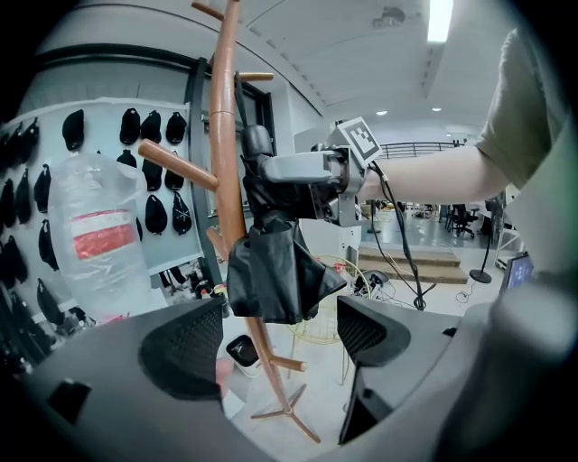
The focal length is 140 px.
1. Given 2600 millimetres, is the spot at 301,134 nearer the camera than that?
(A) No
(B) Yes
(B)
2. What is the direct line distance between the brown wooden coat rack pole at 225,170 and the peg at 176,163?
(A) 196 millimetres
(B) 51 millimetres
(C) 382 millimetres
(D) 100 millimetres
(B)
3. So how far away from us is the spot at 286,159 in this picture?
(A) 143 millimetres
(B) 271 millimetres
(A)
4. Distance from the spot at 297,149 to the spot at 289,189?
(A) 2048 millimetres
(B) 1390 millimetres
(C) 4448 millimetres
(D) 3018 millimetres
(B)
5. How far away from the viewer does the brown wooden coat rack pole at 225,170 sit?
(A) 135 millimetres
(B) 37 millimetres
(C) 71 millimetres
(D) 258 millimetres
(A)
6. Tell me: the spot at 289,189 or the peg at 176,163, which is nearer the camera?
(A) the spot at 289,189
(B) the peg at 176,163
(B)
